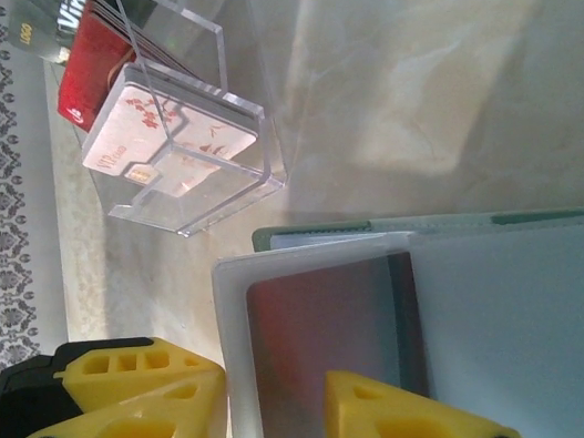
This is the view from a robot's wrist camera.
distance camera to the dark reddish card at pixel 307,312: 4 in
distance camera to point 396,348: 5 in
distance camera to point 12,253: 25 in
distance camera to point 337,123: 6 in
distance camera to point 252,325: 4 in
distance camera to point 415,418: 3 in
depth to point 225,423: 4 in
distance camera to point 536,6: 4 in
